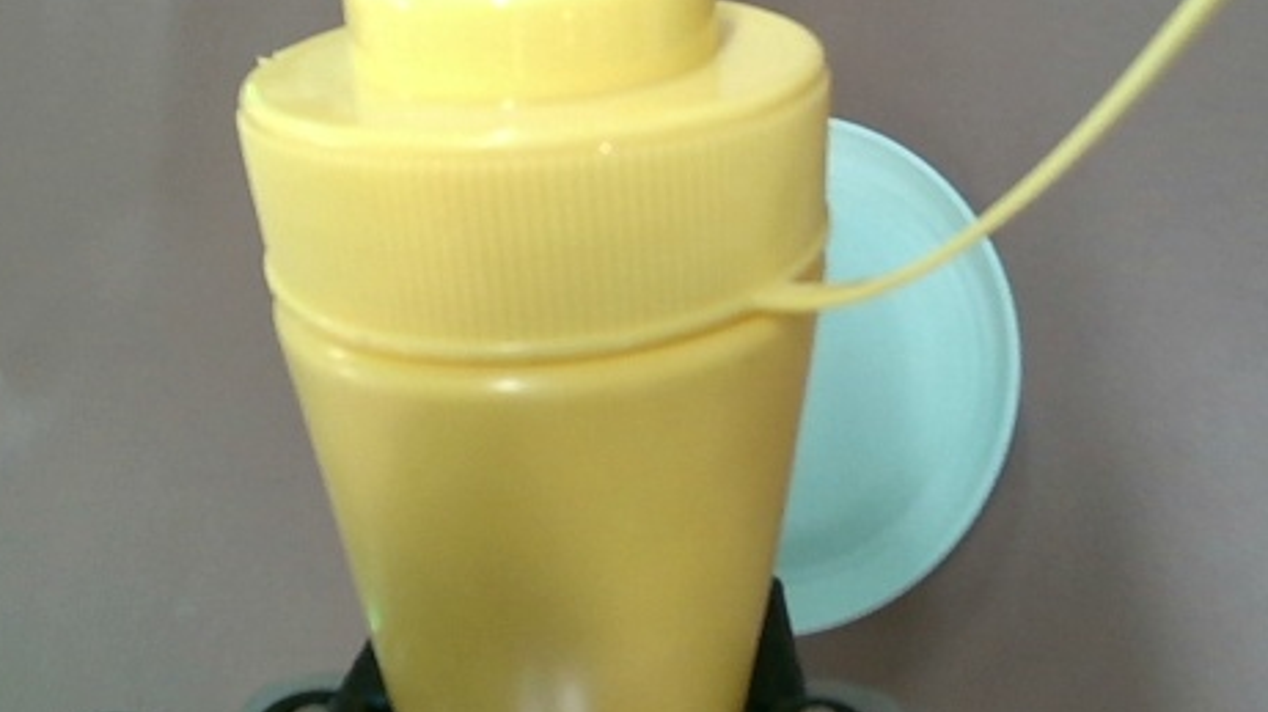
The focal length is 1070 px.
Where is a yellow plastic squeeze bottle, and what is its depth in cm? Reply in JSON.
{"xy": [537, 177], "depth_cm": 9.2}
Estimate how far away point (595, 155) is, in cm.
9.3
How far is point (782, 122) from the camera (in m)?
0.100
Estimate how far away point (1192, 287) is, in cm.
36.9
